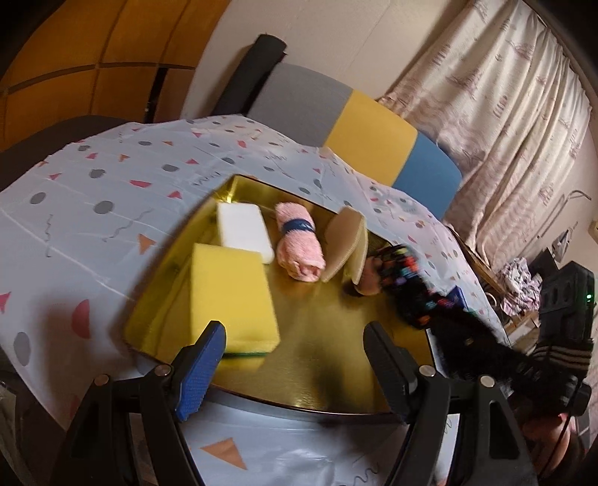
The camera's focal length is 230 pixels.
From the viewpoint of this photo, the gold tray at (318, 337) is 23.0 centimetres away.
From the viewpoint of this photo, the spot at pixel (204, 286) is 17.7 centimetres away.
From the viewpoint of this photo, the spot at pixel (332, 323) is 25.1 centimetres away.
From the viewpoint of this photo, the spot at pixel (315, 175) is 59.8 centimetres away.
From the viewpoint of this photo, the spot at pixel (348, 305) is 28.5 centimetres away.
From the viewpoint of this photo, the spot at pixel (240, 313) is 17.6 centimetres away.
